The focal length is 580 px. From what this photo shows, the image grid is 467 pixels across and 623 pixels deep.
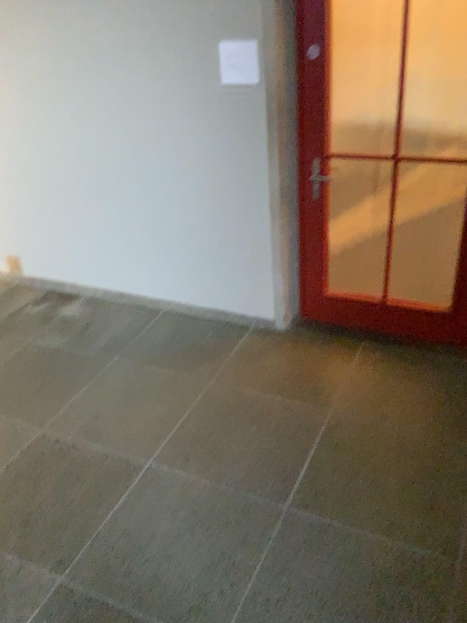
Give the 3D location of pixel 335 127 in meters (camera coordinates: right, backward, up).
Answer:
(0.56, -3.17, 1.00)

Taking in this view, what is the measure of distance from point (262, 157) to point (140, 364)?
1.43 meters

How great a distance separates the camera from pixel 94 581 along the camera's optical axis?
2313mm

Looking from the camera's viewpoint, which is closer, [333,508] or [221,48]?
[333,508]

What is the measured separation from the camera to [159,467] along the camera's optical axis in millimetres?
2823

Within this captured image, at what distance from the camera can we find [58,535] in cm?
252

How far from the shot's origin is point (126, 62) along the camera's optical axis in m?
3.32

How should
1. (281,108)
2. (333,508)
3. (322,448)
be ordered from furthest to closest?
1. (281,108)
2. (322,448)
3. (333,508)

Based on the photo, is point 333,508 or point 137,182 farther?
point 137,182

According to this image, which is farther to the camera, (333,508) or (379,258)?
(379,258)

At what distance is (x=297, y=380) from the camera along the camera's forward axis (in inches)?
130

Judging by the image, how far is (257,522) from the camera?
2512 mm

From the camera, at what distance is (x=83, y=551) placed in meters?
2.44

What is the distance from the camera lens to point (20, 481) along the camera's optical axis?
9.20 ft

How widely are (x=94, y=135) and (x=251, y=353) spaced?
5.57ft

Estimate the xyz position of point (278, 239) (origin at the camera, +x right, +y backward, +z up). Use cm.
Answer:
(27, -343, 43)

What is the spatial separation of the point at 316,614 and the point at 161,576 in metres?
0.62

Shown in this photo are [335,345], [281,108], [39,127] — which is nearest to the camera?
[281,108]

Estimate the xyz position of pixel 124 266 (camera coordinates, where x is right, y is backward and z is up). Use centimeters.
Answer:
(-78, -413, 32)

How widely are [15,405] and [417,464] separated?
220cm

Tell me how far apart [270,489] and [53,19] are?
114 inches

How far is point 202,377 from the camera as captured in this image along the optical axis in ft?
11.1

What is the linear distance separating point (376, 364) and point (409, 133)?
1289 mm
